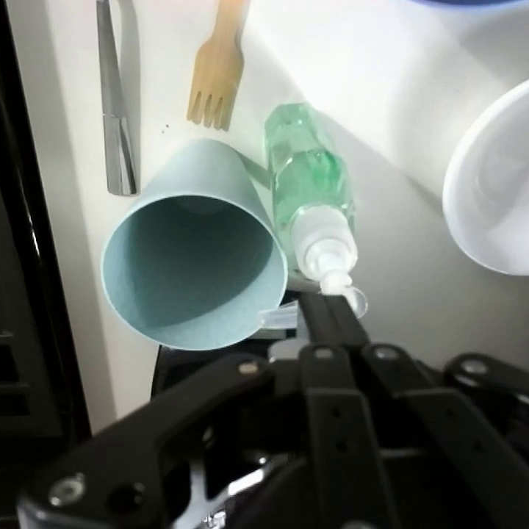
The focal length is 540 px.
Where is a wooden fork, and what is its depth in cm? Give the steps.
Location: (219, 59)
Endpoints: (195, 58), (242, 66)
Size in pixels = √((242 − 195)² + (66 − 58)²) = 48 px
True size ≈ 2.9 cm
Depth = focal length × true size / size in pixels = 540 × 2.9 / 48 = 32.6 cm
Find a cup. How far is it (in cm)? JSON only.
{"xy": [192, 261], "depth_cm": 33.5}
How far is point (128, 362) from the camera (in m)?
0.459
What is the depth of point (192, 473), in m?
0.103
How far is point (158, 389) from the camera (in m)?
0.408
